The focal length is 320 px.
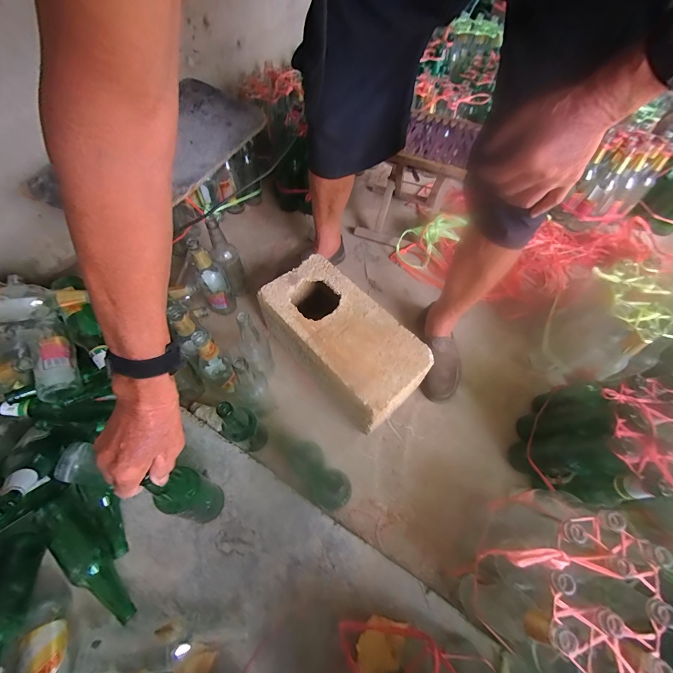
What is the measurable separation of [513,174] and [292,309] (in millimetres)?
468

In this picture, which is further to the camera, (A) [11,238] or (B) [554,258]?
(B) [554,258]

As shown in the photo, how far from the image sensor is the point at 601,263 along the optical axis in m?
1.01

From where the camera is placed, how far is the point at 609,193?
1013 millimetres

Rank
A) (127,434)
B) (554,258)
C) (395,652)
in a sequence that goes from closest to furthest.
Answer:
(127,434)
(395,652)
(554,258)

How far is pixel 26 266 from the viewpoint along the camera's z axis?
0.84 m

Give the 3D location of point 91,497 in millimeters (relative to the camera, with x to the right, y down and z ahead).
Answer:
(-468, 308, 612)

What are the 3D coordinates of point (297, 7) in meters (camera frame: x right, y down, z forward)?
(-0.136, -1.148, 1.118)

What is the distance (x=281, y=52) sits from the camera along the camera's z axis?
3.773 feet

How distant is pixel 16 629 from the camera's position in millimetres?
511

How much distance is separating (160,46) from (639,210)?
1549mm

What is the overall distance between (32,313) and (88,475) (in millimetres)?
359

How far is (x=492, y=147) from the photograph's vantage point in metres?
0.44

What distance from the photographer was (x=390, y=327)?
0.69m

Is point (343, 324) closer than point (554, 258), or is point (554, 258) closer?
point (343, 324)

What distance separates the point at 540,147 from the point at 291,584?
820mm

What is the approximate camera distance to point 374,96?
1.760 ft

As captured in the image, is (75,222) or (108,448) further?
(108,448)

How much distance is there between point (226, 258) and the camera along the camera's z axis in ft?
2.63

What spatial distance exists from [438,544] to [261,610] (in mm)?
371

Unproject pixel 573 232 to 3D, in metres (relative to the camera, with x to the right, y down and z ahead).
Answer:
(0.805, -0.354, 1.088)

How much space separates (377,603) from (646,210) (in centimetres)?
149.0

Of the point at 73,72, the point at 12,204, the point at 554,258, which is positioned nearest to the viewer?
the point at 73,72
